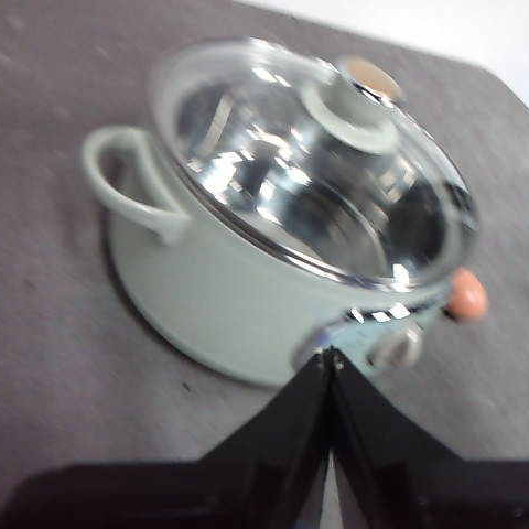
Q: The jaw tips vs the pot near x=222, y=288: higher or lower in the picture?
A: Lower
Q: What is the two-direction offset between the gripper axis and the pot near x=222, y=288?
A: 5.9 centimeters to the left and 3.7 centimeters down
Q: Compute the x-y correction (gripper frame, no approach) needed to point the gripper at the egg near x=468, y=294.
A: 14.0 centimeters to the right and 13.1 centimeters down
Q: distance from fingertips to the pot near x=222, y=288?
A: About 15.5 centimeters
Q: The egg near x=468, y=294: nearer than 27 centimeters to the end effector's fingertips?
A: No
